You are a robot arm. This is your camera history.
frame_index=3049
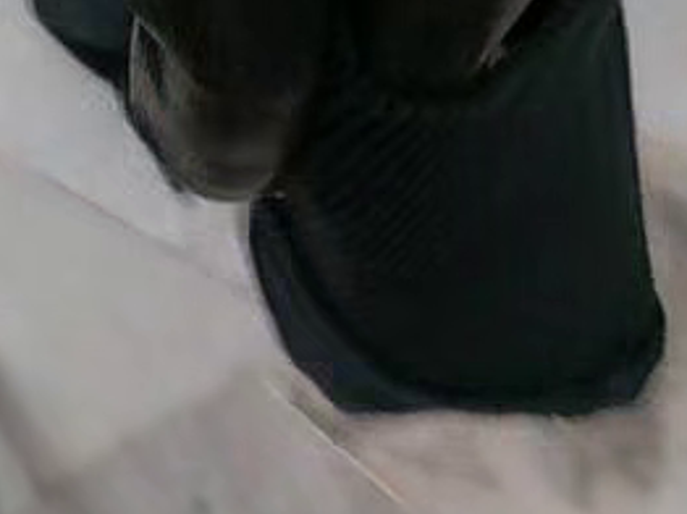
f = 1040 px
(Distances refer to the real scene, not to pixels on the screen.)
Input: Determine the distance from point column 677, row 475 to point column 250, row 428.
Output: About 330 millimetres.
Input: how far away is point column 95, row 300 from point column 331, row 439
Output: About 197 millimetres.
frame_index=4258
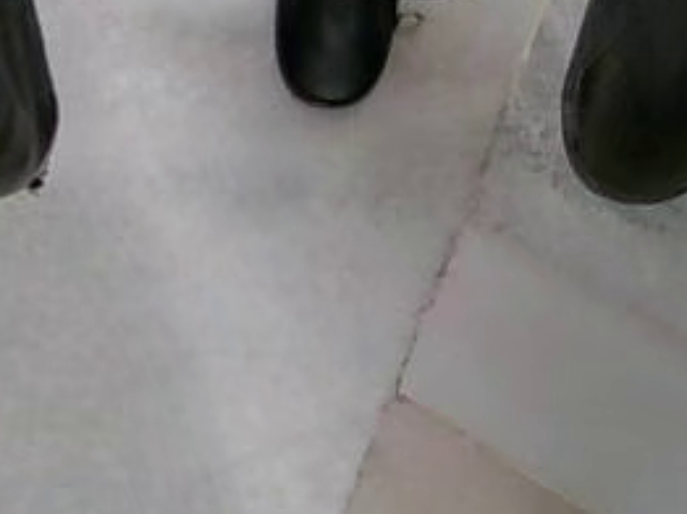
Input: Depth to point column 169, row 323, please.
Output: About 611 millimetres.
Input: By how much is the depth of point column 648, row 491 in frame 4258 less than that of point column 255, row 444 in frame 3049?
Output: 123 millimetres.
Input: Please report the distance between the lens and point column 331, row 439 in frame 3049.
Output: About 761 millimetres.
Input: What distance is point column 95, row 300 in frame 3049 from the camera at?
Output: About 696 millimetres.
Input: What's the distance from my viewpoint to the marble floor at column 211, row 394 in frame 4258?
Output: About 613 millimetres.
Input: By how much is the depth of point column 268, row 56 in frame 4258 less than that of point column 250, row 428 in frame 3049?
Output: 131 millimetres.
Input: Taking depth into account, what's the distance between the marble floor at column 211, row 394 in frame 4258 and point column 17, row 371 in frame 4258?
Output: About 113 millimetres.
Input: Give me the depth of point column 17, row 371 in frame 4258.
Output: About 605 millimetres.
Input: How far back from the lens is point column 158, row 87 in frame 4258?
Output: About 612 millimetres.
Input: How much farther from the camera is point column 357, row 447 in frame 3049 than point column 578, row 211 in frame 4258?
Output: 138 millimetres.
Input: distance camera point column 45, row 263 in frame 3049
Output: About 683 millimetres.
